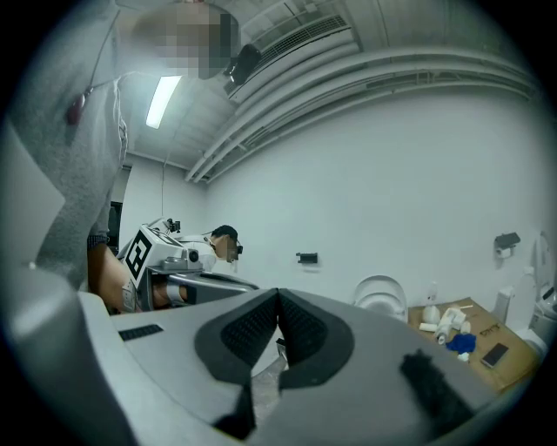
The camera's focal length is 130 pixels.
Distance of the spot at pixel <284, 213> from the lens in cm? 136 centimeters
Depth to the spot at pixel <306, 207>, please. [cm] 122 centimeters
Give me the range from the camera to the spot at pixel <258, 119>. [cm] 122 centimeters
